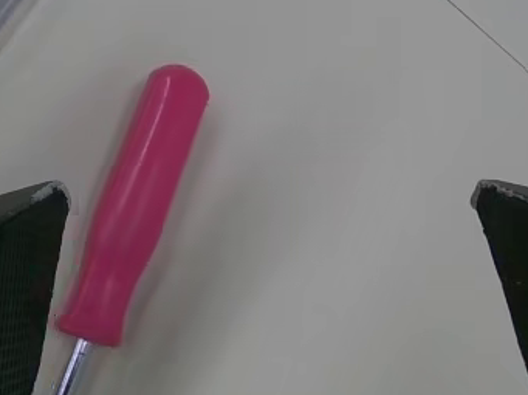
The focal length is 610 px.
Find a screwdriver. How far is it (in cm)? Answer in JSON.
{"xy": [132, 203], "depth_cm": 17.7}
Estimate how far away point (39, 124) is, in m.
0.188
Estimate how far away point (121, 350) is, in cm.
17.8
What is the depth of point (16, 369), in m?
0.078
